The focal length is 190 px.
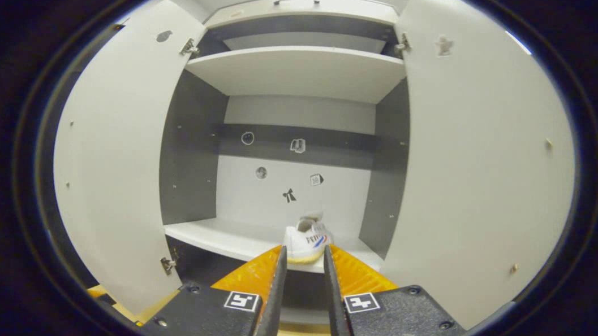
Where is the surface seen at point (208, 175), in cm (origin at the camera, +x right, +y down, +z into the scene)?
(-28.5, 2.5, 51.9)

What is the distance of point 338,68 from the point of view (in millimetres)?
344

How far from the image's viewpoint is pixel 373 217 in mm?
423

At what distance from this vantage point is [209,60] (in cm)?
31.0

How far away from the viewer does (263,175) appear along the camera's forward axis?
555mm

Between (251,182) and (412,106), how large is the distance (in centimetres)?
49.4

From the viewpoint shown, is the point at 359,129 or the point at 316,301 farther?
the point at 359,129

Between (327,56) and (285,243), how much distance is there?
0.410m

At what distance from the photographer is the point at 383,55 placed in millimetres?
264

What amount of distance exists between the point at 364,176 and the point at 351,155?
81mm

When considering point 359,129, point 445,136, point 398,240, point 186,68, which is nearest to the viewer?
point 445,136

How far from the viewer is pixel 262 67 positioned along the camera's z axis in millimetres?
368

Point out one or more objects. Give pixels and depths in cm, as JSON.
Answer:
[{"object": "shelved shoe", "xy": [308, 240], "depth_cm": 27.7}]

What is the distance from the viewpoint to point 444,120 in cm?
16.6

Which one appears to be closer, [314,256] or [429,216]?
[429,216]

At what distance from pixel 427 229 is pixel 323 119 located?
1.469 ft

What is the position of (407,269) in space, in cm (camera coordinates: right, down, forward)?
(15.9, 16.8, 19.1)

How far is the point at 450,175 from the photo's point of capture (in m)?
0.154
